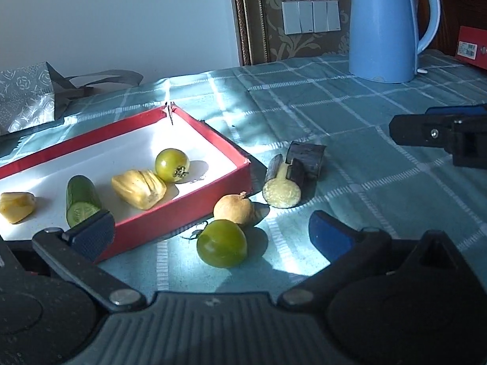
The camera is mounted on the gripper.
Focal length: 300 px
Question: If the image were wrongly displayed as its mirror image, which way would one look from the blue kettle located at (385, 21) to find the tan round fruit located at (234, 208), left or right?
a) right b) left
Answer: a) right

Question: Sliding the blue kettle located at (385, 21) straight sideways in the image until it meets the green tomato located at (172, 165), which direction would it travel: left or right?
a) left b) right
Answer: a) left

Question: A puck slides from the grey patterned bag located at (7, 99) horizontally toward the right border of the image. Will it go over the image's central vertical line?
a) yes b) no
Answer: a) yes

